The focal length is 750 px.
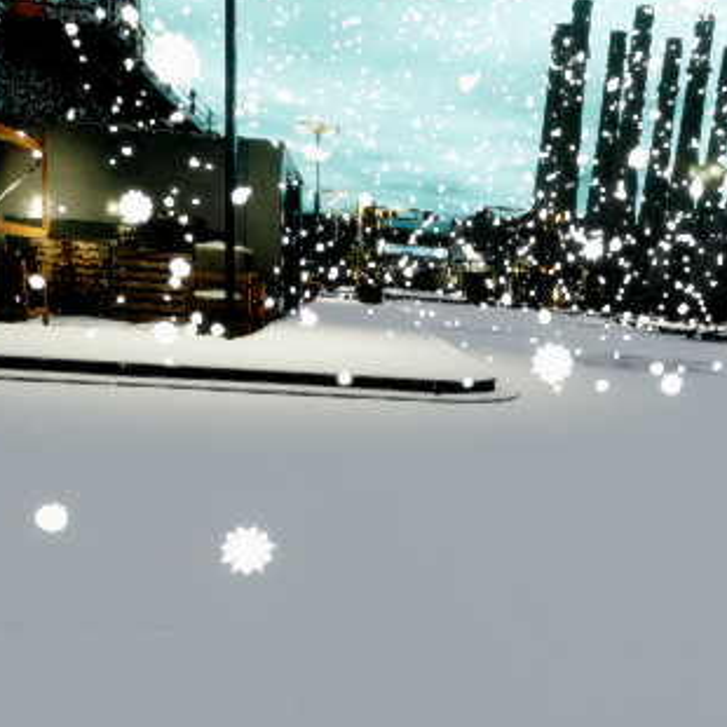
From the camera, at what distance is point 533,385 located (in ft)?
42.6

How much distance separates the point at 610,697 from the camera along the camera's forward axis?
2746 mm

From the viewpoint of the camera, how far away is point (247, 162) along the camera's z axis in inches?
895

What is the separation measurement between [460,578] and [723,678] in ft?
4.83

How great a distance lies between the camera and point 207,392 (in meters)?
10.2

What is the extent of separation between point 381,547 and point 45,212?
2056 centimetres

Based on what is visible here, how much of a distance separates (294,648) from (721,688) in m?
1.82

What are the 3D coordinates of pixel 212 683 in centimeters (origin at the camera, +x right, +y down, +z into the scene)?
(-57, 124, 283)

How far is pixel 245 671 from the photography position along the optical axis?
9.62 ft

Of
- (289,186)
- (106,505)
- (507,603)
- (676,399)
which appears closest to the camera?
(507,603)

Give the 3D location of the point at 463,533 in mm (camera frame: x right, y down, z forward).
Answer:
(661, 1124, 4739)

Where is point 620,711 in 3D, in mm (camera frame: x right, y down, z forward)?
(994, 1350, 2646)

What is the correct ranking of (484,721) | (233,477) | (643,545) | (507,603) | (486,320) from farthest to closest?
(486,320)
(233,477)
(643,545)
(507,603)
(484,721)

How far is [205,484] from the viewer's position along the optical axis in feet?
18.7

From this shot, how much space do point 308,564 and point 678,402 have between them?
9536mm

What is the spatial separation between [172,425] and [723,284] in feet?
102

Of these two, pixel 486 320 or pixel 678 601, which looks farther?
pixel 486 320

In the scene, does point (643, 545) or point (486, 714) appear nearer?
point (486, 714)

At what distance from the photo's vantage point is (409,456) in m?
6.99

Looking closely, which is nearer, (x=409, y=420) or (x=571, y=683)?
(x=571, y=683)

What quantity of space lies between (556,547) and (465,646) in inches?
61.0

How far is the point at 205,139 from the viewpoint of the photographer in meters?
22.9

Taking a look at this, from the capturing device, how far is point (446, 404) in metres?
10.3
